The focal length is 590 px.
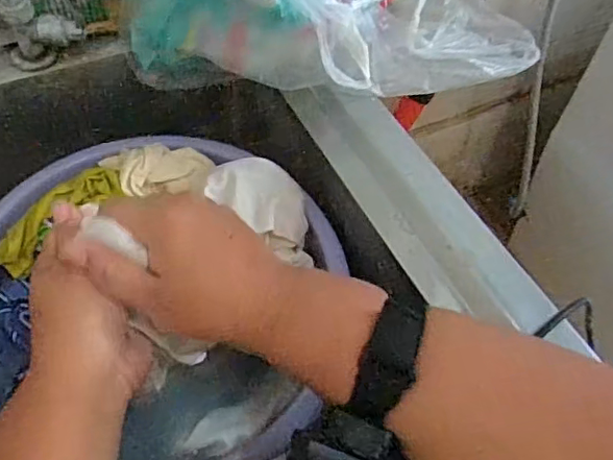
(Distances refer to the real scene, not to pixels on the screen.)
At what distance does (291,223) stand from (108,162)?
0.623 ft

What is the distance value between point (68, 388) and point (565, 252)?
3.344 feet

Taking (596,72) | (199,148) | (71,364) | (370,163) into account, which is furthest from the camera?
(596,72)

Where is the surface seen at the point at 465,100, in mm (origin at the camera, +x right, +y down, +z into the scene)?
(287, -240, 1111)

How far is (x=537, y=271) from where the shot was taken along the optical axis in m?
1.216

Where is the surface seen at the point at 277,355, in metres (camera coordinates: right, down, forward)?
(-0.017, 0.066, 0.316)

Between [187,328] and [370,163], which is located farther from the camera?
[370,163]

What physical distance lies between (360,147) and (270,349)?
0.235 m

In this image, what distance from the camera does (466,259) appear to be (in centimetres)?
44.5

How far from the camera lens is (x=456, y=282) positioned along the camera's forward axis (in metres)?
0.436

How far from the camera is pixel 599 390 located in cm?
33.0

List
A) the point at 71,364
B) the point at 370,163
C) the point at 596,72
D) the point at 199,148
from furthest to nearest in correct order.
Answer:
the point at 596,72 → the point at 199,148 → the point at 370,163 → the point at 71,364

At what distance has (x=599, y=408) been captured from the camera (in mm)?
325

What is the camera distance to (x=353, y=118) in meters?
0.513

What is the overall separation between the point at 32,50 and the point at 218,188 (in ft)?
0.748

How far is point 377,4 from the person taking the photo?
515 mm

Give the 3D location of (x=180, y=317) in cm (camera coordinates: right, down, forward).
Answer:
(-6.9, 4.7, 31.5)

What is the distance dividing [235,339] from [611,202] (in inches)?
33.90

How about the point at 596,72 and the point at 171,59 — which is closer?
the point at 171,59

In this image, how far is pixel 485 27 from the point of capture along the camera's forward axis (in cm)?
57.9

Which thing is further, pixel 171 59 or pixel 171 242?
pixel 171 59

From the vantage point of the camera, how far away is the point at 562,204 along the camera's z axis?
1099mm

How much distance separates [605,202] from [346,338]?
840 millimetres
